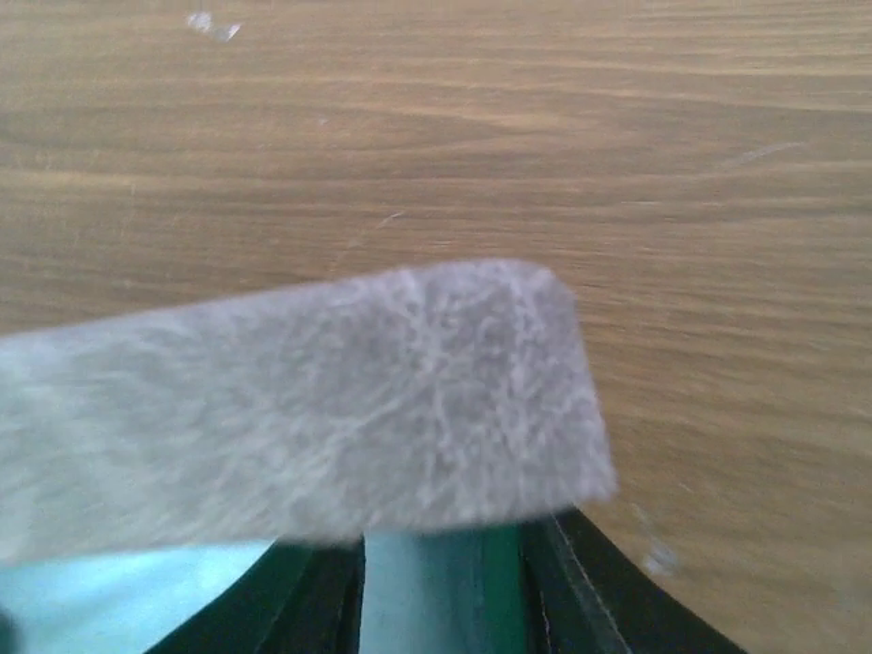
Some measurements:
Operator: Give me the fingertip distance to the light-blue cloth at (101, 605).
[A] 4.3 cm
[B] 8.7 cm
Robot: B
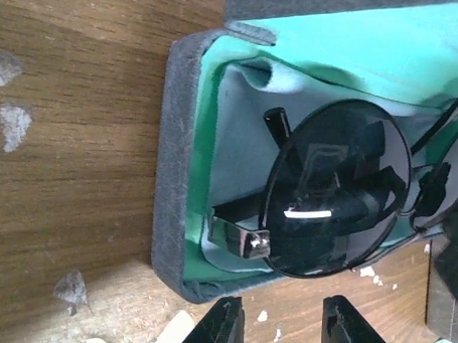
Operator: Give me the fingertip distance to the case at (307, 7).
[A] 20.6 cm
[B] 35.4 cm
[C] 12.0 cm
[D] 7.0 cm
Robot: D
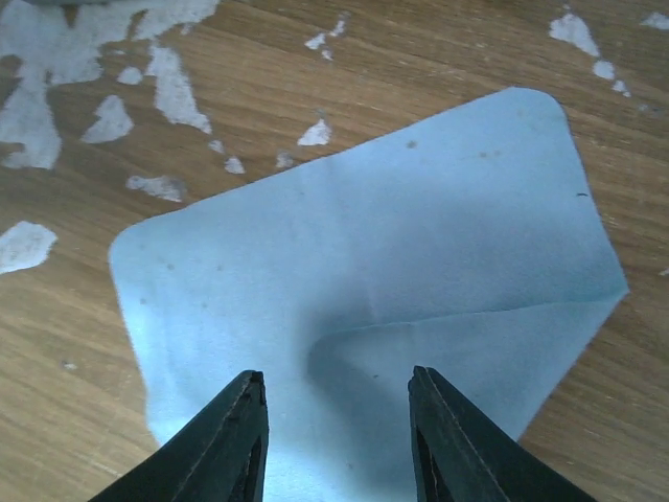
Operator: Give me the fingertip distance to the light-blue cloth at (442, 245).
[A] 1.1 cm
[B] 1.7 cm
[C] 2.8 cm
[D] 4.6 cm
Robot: D
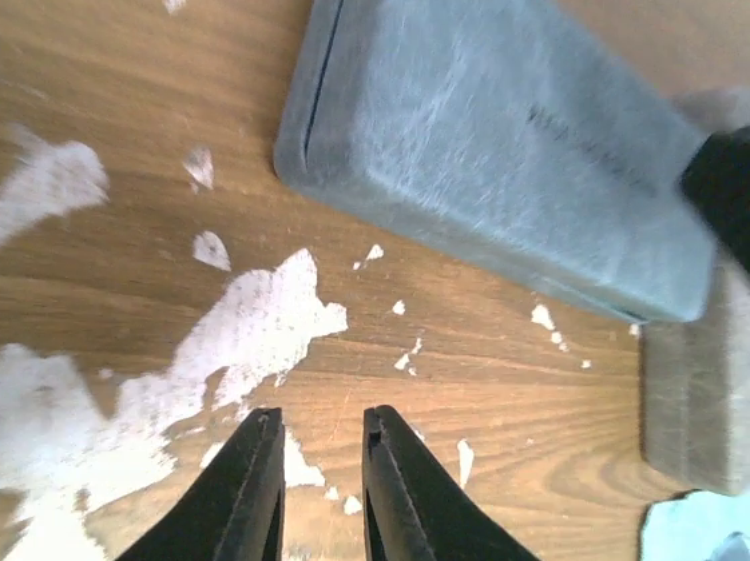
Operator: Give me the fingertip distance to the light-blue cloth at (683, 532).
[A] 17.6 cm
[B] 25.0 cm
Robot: B
